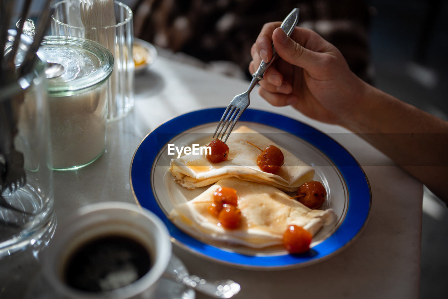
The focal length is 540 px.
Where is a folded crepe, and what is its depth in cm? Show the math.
Location: (254, 215)
Edge pixels: (169, 215), (335, 215)
Size in the image = 335 − 169 = 166 px
True size ≈ 14.3 cm
Depth = focal length × true size ÷ size in the image = 540 × 14.3 ÷ 166 = 46.5 cm
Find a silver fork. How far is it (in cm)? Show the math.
Location: (257, 76)
Edge pixels: (218, 137), (297, 8)
Size in the image = √((297 − 218)² + (137 − 8)²) = 151 px
True size ≈ 16.3 cm
Depth = focal length × true size ÷ size in the image = 540 × 16.3 ÷ 151 = 58.3 cm
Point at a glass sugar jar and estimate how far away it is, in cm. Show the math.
Location: (76, 99)
Edge pixels: (75, 38), (77, 168)
Size in the image = √((77 − 75)² + (168 − 38)²) = 130 px
True size ≈ 11.9 cm
Depth = focal length × true size ÷ size in the image = 540 × 11.9 ÷ 130 = 49.4 cm
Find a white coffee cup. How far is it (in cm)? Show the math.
Location: (105, 226)
Edge pixels: (43, 256), (169, 236)
Size in the image = √((169 − 43)² + (256 − 236)²) = 128 px
True size ≈ 9.2 cm
Depth = focal length × true size ÷ size in the image = 540 × 9.2 ÷ 128 = 38.8 cm
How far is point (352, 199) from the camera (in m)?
0.50
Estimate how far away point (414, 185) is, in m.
0.56
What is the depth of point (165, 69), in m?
0.75
